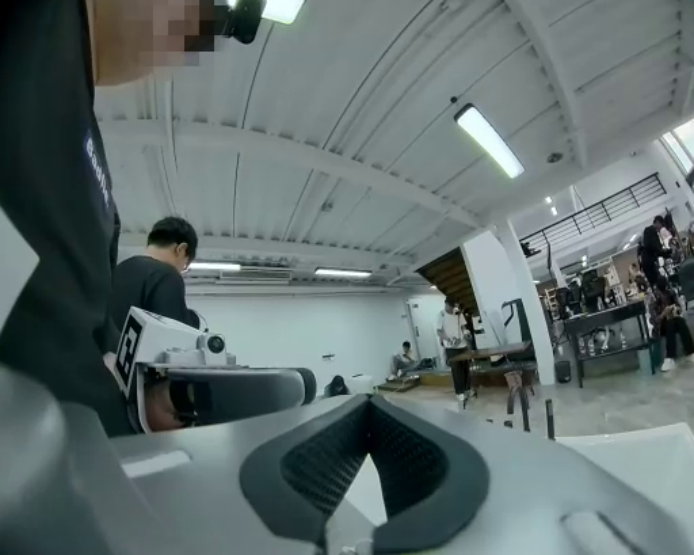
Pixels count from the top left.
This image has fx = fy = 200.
Find the distance between the point at x=532, y=405 and the point at x=377, y=387. [m] No need to be exact. Answer: 3.5 m
How far from the camera would you say the point at x=466, y=247 is, in m? No need to be exact. Answer: 3.5 m
Can you tell me whether the point at x=278, y=262 or the point at x=392, y=216 is closer to the camera? Answer: The point at x=392, y=216
If I drew a straight line from the point at x=466, y=247 to the point at x=392, y=216, how long would it be, in m? No need to be exact. Answer: 1.7 m
ok so the point at x=241, y=159 and the point at x=377, y=387, which one is further away from the camera in this shot Answer: The point at x=377, y=387
which of the point at x=532, y=405 and the point at x=481, y=343 does the camera see from farther away Answer: The point at x=481, y=343
how far the point at x=241, y=159 from the point at x=481, y=343
[m] No need to be exact. Answer: 5.1 m
